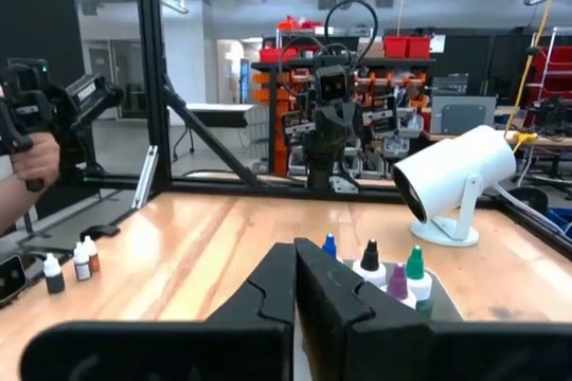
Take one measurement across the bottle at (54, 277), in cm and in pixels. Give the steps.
Physical size ≈ 5.0 cm
Opposite edges: (49, 253), (57, 292)
Apparent size = √((57 − 49)² + (292 − 253)²) = 40 px
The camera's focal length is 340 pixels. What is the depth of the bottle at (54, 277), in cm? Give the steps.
Depth = focal length × physical size ÷ apparent size = 340 × 5.0 ÷ 40 = 42.5 cm
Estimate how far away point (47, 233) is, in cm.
254.0
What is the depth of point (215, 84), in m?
4.744
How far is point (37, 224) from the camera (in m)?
2.652
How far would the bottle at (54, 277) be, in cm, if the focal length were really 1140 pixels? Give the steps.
Depth = focal length × physical size ÷ apparent size = 1140 × 5.0 ÷ 40 = 142.5 cm
